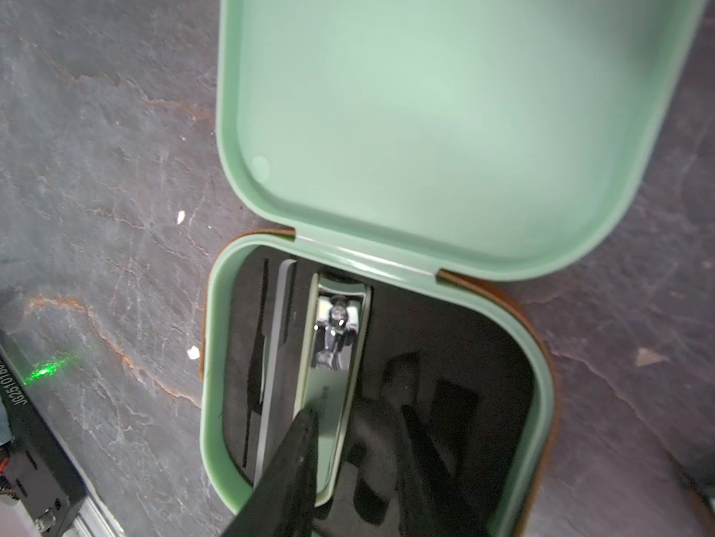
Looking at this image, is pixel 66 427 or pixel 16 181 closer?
pixel 16 181

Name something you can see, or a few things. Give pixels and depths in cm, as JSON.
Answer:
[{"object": "green-handled clipper", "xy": [334, 354], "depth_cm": 9.3}]

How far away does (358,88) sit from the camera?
0.241ft

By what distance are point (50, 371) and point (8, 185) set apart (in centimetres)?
11.3

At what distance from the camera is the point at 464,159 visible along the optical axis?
0.072 metres

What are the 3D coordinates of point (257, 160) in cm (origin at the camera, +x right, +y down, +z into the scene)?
(-3.2, -3.3, 9.6)

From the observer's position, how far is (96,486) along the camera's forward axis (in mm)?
203

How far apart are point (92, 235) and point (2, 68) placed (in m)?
0.107

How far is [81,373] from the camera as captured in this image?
187 millimetres

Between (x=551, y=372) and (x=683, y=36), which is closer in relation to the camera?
(x=683, y=36)

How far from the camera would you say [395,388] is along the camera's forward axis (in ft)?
0.307

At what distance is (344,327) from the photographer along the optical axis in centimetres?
9.1

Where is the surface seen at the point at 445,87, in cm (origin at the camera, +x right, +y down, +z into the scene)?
(2.0, -3.8, 6.7)

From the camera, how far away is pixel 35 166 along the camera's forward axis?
16.9 centimetres

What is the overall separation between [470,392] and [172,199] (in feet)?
0.451

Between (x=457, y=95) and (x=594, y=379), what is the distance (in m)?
0.079

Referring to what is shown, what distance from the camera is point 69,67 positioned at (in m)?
0.145

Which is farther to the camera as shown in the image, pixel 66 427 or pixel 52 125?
pixel 66 427
